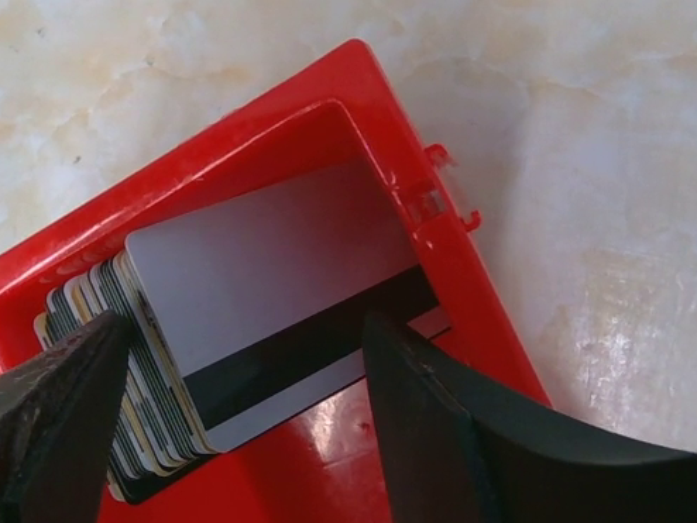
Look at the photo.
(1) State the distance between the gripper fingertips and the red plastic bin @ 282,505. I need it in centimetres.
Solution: 9.5
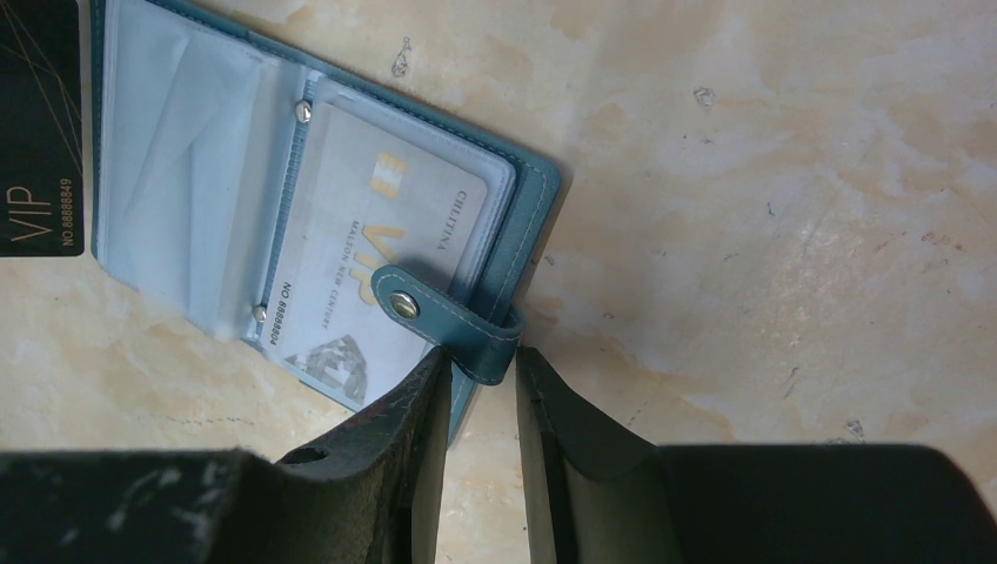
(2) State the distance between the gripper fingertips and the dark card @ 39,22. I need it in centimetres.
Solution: 16.5
